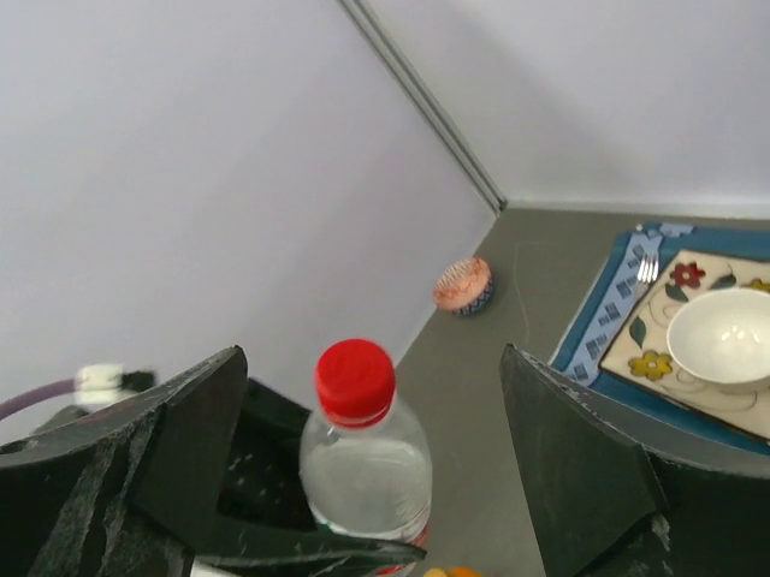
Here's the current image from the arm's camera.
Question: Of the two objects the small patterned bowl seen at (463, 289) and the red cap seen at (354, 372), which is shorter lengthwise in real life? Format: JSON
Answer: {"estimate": "red cap"}

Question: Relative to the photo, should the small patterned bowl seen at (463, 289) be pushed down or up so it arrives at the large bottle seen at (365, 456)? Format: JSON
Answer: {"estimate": "down"}

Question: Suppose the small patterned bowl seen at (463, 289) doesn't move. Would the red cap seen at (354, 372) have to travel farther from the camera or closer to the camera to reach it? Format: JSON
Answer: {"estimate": "farther"}

